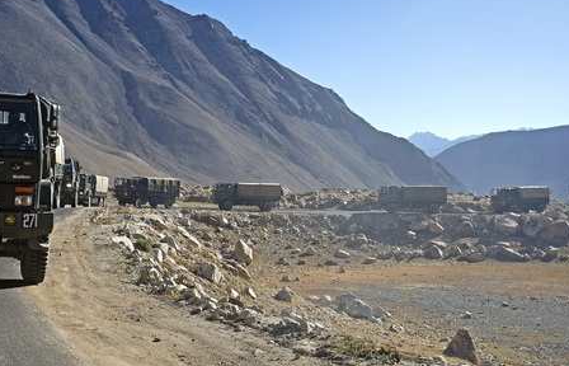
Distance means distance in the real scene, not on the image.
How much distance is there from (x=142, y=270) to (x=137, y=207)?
104ft

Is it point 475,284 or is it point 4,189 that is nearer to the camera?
point 4,189

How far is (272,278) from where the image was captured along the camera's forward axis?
32997 mm

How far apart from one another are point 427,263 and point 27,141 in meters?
35.0

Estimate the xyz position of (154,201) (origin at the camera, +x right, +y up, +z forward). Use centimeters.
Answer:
(-1084, -154, 5277)

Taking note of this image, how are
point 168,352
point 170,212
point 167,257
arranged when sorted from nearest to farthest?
1. point 168,352
2. point 167,257
3. point 170,212

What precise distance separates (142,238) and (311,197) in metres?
53.7

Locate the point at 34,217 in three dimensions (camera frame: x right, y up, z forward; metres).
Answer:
(-4.52, -0.64, 11.38)

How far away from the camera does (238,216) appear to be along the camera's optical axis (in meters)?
46.6

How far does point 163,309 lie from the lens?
12.4m

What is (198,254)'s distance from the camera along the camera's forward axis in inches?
1108

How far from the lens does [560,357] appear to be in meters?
20.0

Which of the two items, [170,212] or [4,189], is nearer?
[4,189]

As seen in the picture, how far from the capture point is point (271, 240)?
44.3 metres

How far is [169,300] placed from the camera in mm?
13364

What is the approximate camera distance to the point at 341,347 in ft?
32.7

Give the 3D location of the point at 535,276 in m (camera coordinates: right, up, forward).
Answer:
(14.95, -5.56, 39.60)

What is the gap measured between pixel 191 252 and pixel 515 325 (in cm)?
1331

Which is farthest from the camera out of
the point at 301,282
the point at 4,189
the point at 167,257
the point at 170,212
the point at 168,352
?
the point at 170,212

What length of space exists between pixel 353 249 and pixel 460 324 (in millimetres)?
21177

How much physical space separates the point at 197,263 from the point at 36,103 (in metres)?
12.9

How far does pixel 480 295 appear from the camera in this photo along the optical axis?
106ft

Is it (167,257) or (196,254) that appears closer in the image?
(167,257)
